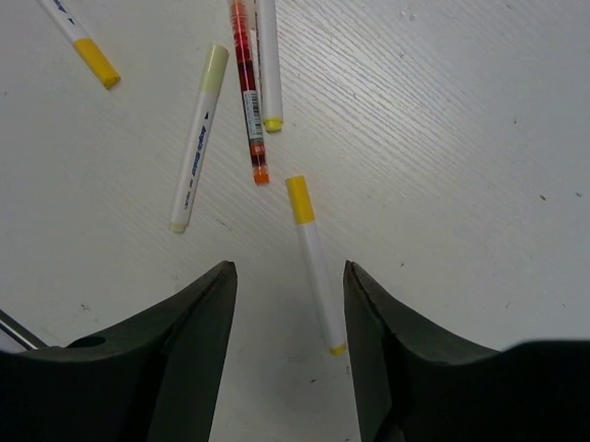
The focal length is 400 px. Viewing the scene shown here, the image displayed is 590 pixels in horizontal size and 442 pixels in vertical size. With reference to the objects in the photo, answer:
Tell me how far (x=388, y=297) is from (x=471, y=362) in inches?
2.60

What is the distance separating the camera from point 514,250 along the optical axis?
253 mm

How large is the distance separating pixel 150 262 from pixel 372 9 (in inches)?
8.67

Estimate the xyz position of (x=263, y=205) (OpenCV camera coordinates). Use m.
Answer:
(-0.021, -0.010, 0.266)

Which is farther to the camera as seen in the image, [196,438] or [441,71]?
[441,71]

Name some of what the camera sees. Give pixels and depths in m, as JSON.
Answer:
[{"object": "white yellow-tipped stick", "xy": [316, 263], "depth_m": 0.263}, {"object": "red pen", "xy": [248, 89], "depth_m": 0.251}]

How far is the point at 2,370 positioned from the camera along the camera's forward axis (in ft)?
0.133

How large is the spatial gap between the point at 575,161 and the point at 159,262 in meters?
0.280

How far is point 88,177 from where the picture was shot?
276mm

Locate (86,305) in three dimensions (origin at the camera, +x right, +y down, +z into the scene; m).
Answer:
(-0.150, 0.061, 0.288)

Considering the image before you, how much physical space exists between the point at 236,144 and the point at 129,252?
10.7 cm

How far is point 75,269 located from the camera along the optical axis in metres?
0.285

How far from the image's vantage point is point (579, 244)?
0.816 feet

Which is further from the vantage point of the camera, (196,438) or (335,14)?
(335,14)

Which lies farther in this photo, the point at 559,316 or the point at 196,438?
the point at 559,316

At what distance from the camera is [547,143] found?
24.3 centimetres

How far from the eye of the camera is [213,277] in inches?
5.05

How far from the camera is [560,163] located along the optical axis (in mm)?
244
